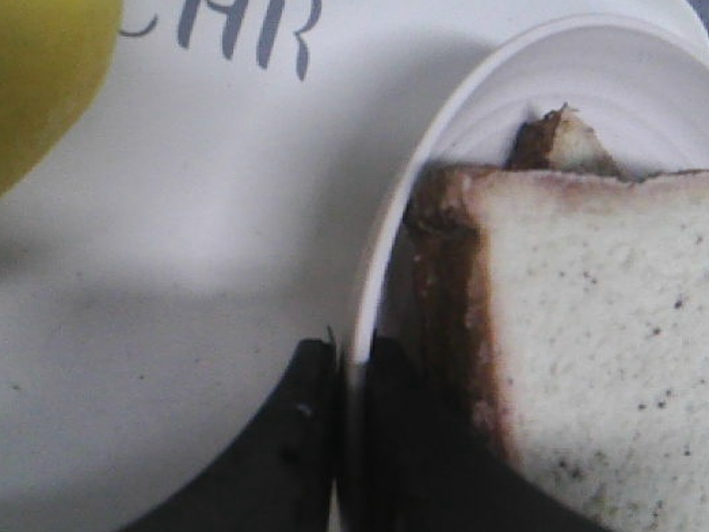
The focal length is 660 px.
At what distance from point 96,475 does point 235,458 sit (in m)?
0.064

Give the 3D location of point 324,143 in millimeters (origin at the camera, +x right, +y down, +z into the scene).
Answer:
(-8, -34, 181)

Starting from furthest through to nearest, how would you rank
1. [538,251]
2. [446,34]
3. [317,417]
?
[446,34]
[538,251]
[317,417]

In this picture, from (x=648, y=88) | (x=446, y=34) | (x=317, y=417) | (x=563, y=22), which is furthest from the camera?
(x=446, y=34)

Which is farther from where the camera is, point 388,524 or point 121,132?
point 121,132

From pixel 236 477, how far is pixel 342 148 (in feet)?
0.402

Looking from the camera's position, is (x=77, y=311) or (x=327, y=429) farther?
(x=77, y=311)

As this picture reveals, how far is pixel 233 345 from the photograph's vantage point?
15.4 cm

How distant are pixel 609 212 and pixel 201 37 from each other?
0.339 feet

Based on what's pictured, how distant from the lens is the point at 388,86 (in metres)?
0.201

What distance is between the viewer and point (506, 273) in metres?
0.123

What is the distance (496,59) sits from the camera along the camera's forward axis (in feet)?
0.456

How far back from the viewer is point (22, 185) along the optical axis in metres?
0.130

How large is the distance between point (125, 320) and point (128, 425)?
0.068ft

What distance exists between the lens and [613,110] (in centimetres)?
19.0

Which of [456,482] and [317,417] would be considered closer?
[456,482]

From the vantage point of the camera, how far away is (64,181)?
13.5 centimetres

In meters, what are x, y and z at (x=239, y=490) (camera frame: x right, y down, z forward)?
(-0.012, 0.024, 0.073)

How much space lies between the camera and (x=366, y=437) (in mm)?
105

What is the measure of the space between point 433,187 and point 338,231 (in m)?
0.056

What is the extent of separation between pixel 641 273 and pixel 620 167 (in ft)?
0.235

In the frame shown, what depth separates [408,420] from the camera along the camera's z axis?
0.091m

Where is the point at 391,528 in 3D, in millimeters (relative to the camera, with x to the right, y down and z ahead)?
(4, 31, 81)
